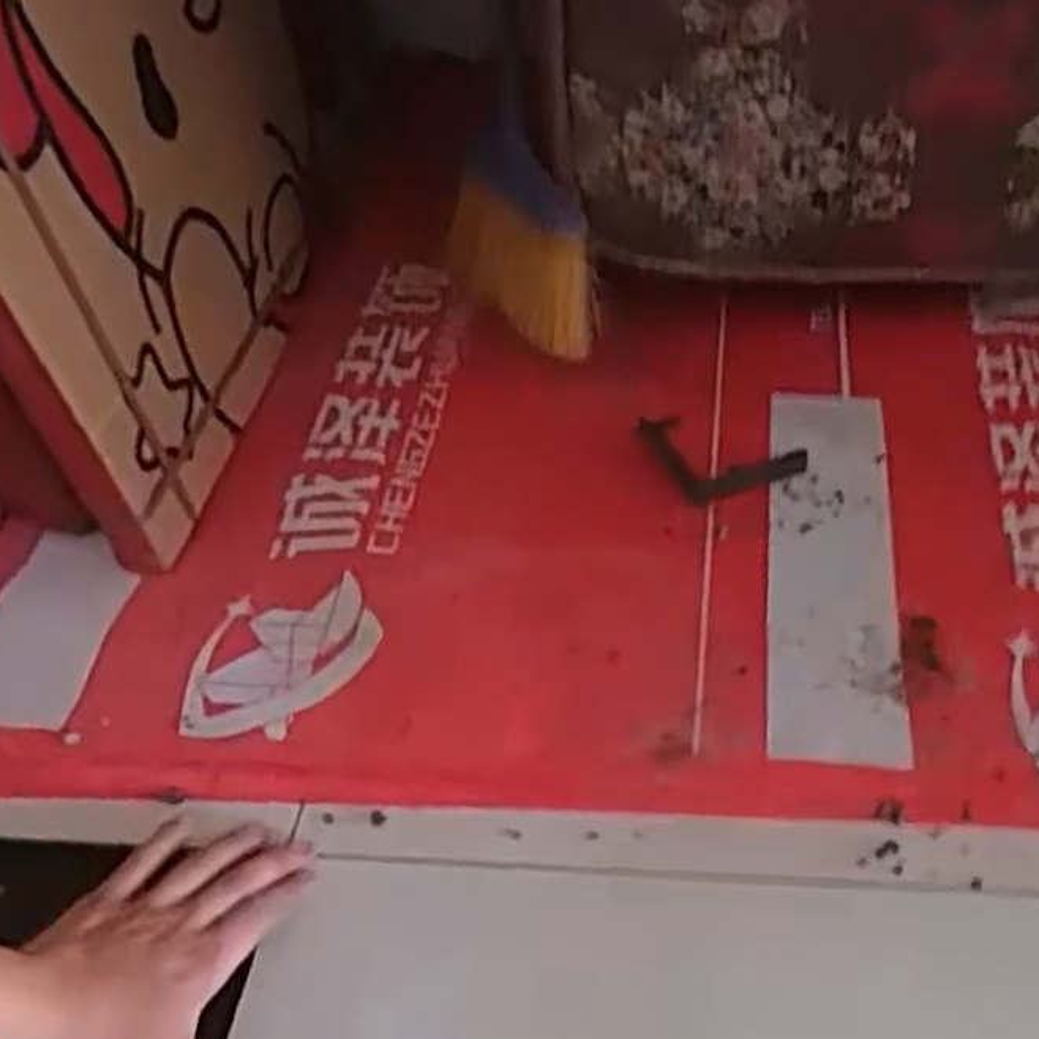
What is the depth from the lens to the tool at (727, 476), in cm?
84.0
